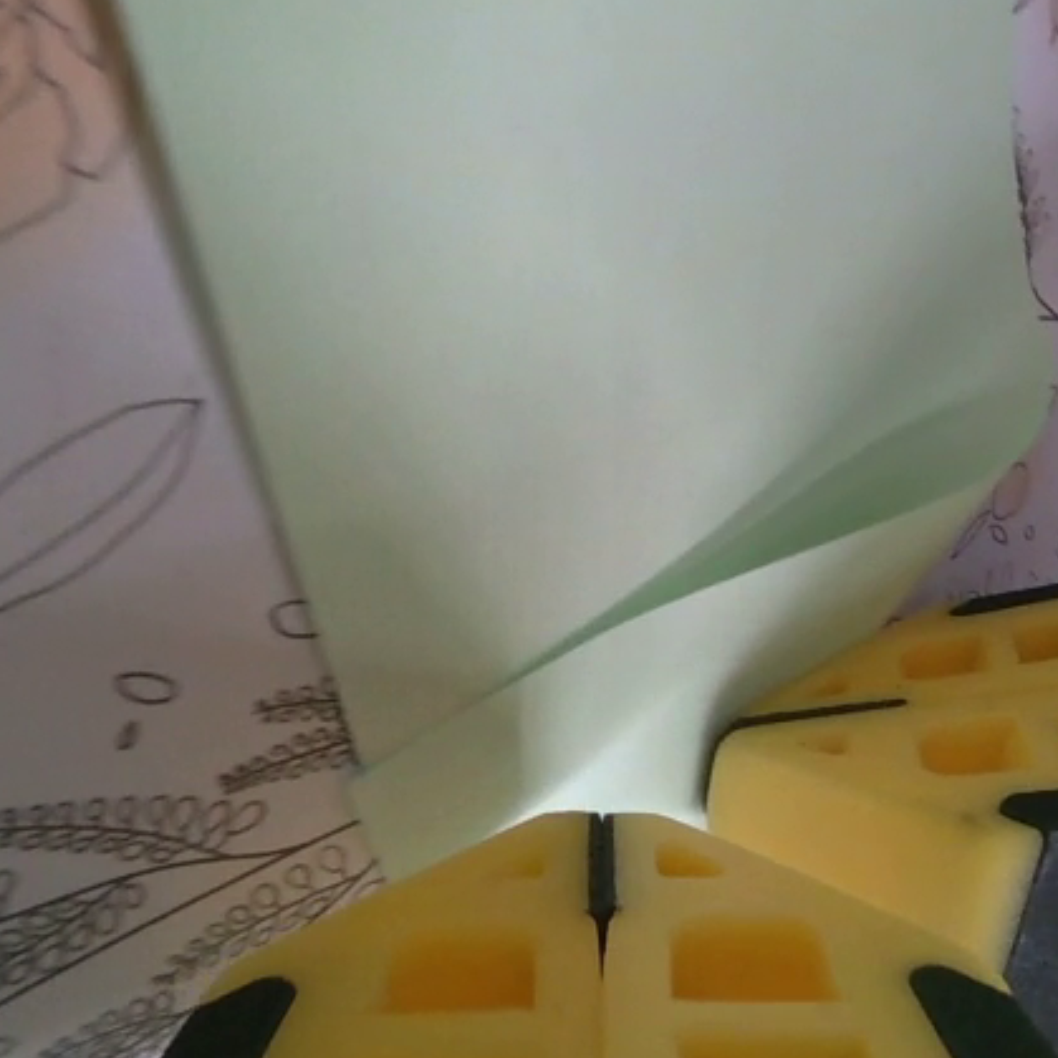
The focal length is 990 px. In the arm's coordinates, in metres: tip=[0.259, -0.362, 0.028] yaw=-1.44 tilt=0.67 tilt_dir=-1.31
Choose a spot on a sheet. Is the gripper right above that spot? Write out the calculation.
Sheet: pixel (597, 273)
Where the gripper would land: (530, 801)
Offset right in the picture ≈ 0.009 m
Offset up in the picture ≈ 0.053 m
Picture right, in the arm's axes = (cos(yaw), sin(yaw)) = (cos(-1.44), sin(-1.44)) = (0.130, -0.991)
Picture up, in the arm's axes = (-sin(yaw), cos(yaw)) = (0.991, 0.130)
Move = offset right × picture right + offset up × picture up = 0.009 × (0.130, -0.991) + 0.053 × (0.991, 0.130) = (0.054, -0.002) m
New position = tip + move = (0.259, -0.362) + (0.054, -0.002) = (0.313, -0.364) m
Length of the move = √(0.054² + (-0.002)²) = 0.054 m
Lined up (within 0.02 m)? 0.054 ≥ 0.02, so no
